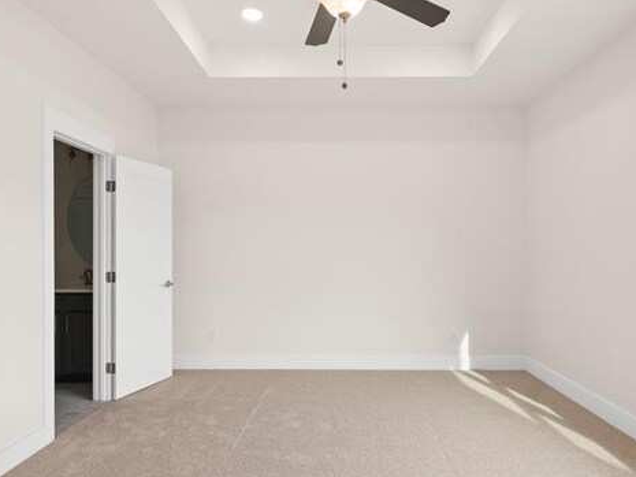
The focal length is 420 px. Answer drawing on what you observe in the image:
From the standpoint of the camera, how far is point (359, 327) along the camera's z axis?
4552mm

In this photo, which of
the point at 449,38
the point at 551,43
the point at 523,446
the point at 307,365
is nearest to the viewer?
the point at 523,446

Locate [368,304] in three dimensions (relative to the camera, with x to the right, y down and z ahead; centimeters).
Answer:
(56, 72, 456)

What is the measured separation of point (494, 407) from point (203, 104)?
4.11 metres

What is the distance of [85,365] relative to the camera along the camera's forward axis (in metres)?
4.09

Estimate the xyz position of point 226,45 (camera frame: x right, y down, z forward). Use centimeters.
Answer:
(-82, -173, 392)

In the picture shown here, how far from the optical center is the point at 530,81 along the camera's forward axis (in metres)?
3.88

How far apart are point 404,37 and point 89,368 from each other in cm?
421

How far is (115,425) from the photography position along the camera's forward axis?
3092 mm

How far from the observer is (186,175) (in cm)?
473

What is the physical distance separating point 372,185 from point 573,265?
82.6 inches

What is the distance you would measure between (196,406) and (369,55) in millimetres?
3405

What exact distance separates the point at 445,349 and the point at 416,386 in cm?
75

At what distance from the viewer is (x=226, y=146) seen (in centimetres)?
472

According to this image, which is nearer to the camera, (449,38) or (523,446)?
(523,446)

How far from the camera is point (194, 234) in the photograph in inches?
185

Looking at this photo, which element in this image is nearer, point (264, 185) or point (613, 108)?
point (613, 108)

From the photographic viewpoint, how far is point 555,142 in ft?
12.8

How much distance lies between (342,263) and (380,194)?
86cm

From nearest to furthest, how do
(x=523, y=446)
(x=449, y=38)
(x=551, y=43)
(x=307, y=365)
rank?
(x=523, y=446) < (x=551, y=43) < (x=449, y=38) < (x=307, y=365)

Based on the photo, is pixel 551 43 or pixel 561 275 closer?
pixel 551 43

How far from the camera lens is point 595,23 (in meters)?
2.87

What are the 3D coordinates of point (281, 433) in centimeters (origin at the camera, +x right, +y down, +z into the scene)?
(-26, 137, 290)
